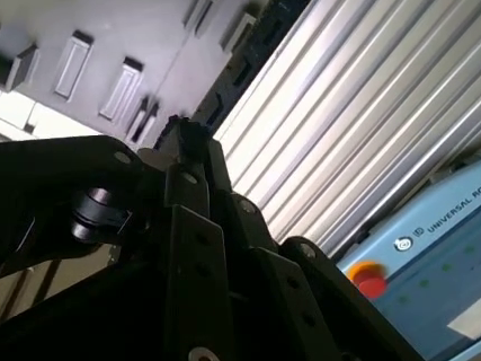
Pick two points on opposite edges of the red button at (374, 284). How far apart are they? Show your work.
Real size ~ 2.9 cm
Edges: (362, 269), (382, 293)
Size in pixels = sqrt((382 - 362)**2 + (293 - 269)**2) = 31 px
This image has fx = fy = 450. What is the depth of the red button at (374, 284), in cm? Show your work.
Distance = focal length * real size / size in pixels = 450 * 2.9 / 31 = 42.1 cm
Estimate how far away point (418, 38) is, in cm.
37.0
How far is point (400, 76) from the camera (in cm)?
38.6
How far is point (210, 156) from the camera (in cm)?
14.5
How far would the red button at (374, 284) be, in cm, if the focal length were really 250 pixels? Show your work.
Distance = focal length * real size / size in pixels = 250 * 2.9 / 31 = 23.4 cm
